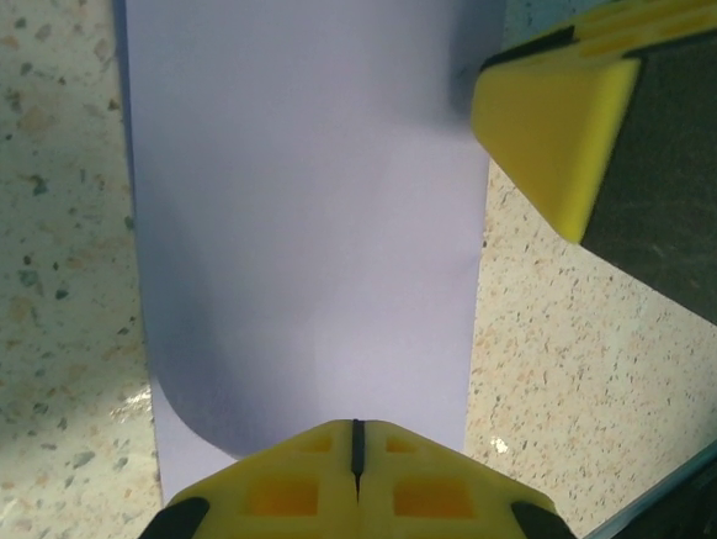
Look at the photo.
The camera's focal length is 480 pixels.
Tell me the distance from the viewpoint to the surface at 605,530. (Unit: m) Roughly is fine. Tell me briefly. The surface at 605,530 sits about 0.27 meters away.
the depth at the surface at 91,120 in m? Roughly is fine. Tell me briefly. Roughly 0.09 meters.
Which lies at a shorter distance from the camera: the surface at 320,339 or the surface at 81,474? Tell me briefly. It looks like the surface at 81,474 is nearer.
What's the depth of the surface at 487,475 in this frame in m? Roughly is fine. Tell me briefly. The surface at 487,475 sits about 0.07 meters away.
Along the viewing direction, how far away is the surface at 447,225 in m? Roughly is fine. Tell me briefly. Roughly 0.15 meters from the viewpoint.
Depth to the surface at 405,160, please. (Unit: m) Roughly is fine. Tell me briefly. Roughly 0.13 meters.
